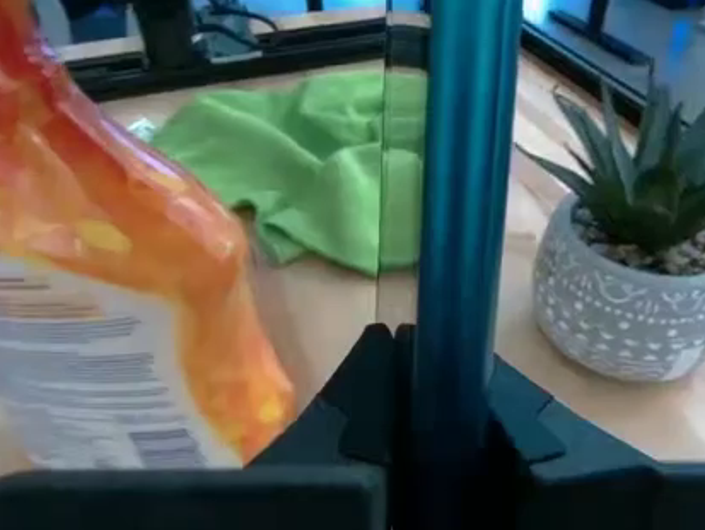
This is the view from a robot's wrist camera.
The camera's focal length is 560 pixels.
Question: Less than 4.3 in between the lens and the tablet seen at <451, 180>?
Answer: yep

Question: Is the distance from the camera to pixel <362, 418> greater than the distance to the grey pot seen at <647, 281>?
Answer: nope

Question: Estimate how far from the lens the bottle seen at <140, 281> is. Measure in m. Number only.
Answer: 0.16

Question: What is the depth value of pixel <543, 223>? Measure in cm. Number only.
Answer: 38

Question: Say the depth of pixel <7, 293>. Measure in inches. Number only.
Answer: 6

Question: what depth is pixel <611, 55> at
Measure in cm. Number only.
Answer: 258

